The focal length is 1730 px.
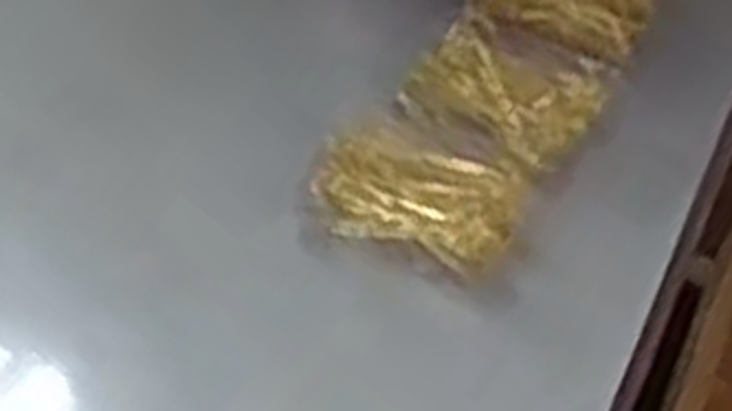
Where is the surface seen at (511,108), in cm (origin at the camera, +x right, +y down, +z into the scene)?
(5.3, -3.5, 62.8)

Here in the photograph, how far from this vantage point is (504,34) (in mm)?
661

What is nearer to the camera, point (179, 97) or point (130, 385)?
point (130, 385)

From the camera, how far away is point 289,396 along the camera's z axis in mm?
515

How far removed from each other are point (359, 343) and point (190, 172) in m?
0.094

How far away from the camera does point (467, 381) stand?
53.1cm

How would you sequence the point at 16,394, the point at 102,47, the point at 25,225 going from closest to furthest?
the point at 16,394 < the point at 25,225 < the point at 102,47

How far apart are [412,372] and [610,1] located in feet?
0.716

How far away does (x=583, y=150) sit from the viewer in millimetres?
623

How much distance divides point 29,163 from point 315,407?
0.147 meters

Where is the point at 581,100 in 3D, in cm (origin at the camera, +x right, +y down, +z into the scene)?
(8.0, -3.9, 64.0)

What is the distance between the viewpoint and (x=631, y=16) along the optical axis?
0.681m

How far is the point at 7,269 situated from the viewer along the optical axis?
55.0cm

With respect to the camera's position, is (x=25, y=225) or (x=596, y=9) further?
(x=596, y=9)

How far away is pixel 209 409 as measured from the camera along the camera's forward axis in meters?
0.507

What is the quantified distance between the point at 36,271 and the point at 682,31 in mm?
278

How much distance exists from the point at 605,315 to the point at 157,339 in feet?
0.479

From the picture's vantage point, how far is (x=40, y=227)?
0.568 meters

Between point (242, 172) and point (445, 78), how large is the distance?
0.091 m

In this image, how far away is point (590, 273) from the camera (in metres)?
0.572

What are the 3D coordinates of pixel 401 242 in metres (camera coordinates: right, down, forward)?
(0.012, 0.012, 0.571)

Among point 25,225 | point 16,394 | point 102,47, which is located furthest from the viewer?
point 102,47

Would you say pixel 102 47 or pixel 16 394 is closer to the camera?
pixel 16 394
